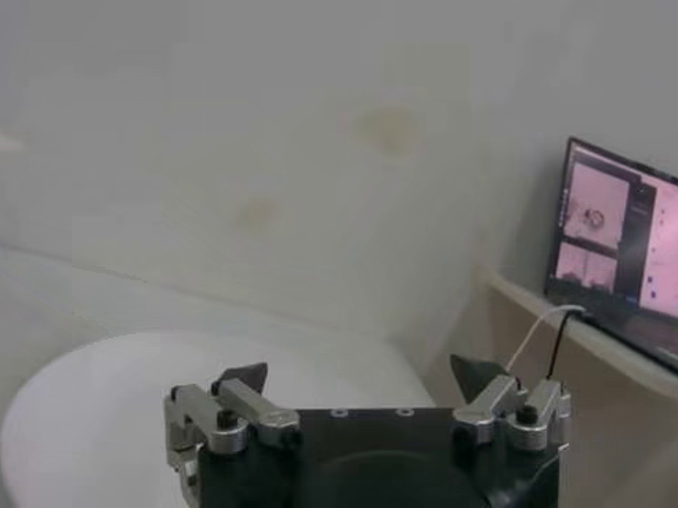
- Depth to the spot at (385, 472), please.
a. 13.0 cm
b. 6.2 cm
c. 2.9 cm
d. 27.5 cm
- a.
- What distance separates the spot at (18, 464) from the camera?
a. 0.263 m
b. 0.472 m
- a.
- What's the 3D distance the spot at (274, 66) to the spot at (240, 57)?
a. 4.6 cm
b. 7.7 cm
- a.
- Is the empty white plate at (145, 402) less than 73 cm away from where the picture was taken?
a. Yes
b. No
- a.
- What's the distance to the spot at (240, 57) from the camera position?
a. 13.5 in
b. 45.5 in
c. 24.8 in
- c.
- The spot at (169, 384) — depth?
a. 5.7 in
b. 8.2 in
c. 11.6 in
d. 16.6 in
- d.
